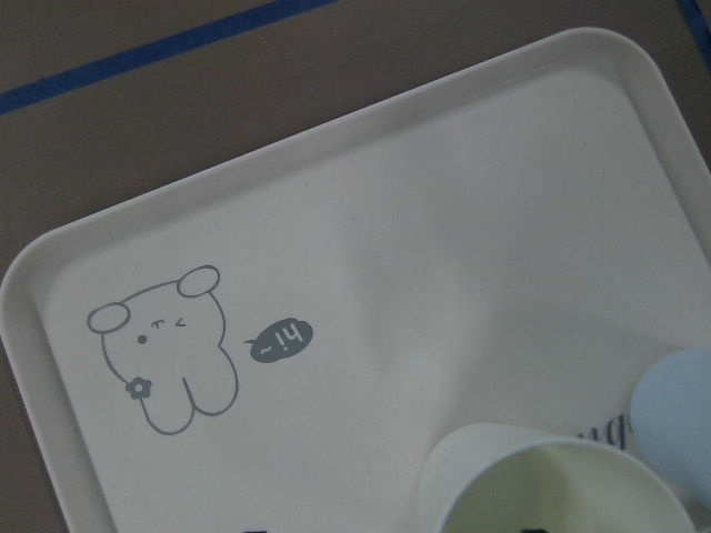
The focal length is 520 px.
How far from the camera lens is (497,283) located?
0.763 ft

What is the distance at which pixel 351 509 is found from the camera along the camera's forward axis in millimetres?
220

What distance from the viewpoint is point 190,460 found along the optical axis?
0.721 feet

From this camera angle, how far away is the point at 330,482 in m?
0.221

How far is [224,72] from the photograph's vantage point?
24.1cm

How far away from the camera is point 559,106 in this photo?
0.243 meters

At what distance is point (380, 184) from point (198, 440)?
5.41 inches

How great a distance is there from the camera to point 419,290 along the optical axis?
23.1 cm

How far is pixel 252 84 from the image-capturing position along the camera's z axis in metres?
0.241

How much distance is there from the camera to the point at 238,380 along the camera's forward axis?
8.81 inches

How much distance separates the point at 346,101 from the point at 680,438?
0.645 ft

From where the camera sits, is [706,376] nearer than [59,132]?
Yes

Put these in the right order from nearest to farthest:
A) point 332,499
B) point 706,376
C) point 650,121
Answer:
point 706,376, point 332,499, point 650,121

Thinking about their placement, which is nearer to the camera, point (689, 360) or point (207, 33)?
point (689, 360)

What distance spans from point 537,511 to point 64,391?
20.6 cm

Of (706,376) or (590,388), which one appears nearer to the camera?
(706,376)

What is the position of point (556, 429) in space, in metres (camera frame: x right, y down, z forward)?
(0.088, 0.070, 0.227)

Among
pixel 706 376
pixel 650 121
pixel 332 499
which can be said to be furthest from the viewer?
pixel 650 121

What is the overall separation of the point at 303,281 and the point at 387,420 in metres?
0.071

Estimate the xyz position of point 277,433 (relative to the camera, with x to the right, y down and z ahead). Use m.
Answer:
(-0.034, 0.071, 0.222)

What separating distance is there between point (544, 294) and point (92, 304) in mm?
200

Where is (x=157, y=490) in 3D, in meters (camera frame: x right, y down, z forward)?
(-0.084, 0.093, 0.218)

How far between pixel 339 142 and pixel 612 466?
6.52 inches
